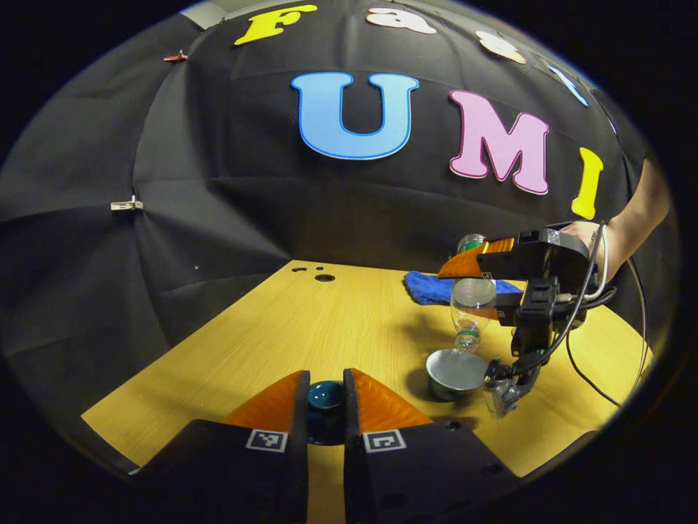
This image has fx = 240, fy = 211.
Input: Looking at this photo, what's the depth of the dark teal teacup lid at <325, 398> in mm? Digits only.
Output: 108
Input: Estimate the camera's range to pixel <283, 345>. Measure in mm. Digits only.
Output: 303
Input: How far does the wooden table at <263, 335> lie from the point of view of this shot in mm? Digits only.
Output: 321
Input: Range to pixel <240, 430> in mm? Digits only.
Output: 58
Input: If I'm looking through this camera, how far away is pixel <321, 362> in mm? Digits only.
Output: 275
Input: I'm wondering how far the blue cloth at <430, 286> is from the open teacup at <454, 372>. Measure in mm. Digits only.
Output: 335
